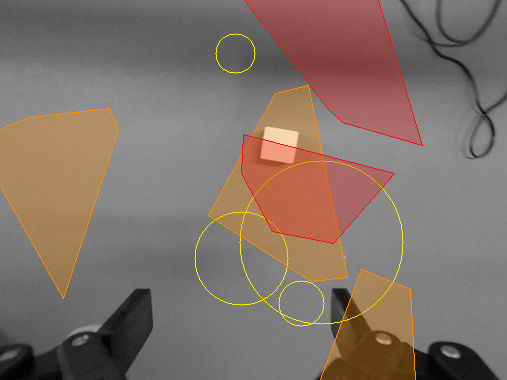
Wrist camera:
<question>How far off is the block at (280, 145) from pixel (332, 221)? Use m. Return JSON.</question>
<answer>{"result_m": 0.171}</answer>
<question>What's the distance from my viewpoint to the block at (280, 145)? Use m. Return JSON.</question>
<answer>{"result_m": 0.473}</answer>
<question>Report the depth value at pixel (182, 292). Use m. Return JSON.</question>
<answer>{"result_m": 0.571}</answer>
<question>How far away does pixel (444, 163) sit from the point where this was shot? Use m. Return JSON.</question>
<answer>{"result_m": 0.516}</answer>
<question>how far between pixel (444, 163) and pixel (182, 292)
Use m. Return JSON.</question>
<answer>{"result_m": 0.518}</answer>
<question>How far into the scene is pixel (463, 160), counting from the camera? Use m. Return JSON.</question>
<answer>{"result_m": 0.514}</answer>
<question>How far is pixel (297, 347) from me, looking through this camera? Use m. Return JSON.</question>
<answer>{"result_m": 0.581}</answer>
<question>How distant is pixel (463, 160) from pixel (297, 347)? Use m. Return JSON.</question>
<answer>{"result_m": 0.450}</answer>
